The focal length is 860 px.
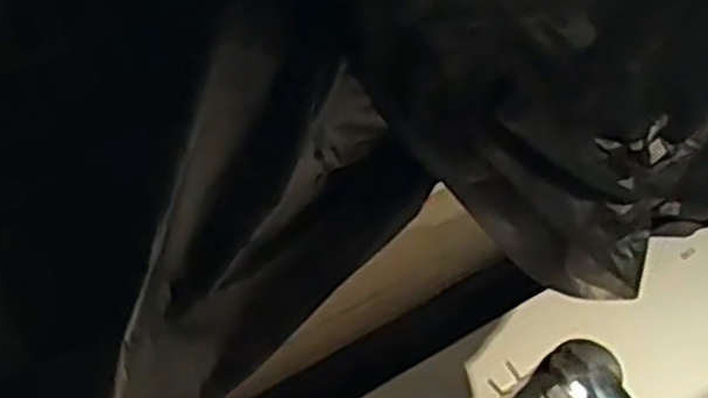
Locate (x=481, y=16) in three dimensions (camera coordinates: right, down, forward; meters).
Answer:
(0.043, -0.063, 0.302)

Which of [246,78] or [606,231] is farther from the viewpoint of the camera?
[606,231]

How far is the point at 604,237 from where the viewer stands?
0.443m

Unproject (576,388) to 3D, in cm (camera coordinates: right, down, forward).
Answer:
(13.7, 11.8, 54.0)

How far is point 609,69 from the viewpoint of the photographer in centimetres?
42.2

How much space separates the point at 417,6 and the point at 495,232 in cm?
13.5

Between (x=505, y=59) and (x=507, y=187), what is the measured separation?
0.237ft

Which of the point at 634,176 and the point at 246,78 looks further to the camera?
the point at 634,176

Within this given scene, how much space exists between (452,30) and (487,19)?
0.017m

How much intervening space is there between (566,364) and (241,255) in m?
0.251

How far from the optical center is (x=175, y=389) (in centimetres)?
45.5

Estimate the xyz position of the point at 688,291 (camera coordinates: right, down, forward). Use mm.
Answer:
(285, 80, 757)

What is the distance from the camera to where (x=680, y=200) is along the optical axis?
727 mm

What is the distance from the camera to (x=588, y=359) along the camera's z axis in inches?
22.19

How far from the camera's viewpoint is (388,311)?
26.63 inches

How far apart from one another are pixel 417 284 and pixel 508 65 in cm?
32.6

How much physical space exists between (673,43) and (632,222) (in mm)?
90

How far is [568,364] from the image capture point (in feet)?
1.827

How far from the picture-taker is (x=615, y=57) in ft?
1.372

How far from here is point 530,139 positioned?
415 mm
